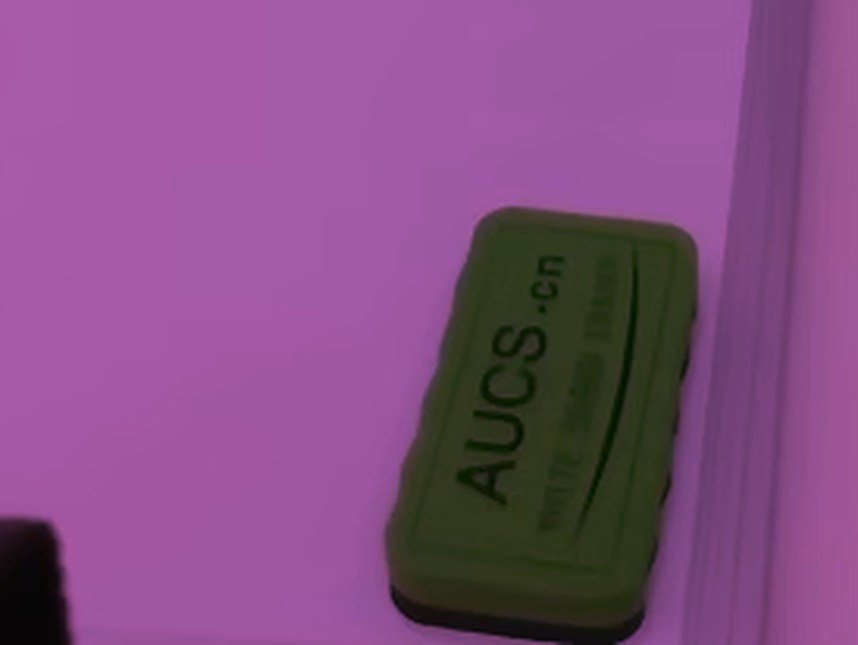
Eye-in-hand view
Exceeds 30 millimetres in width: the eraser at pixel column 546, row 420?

yes

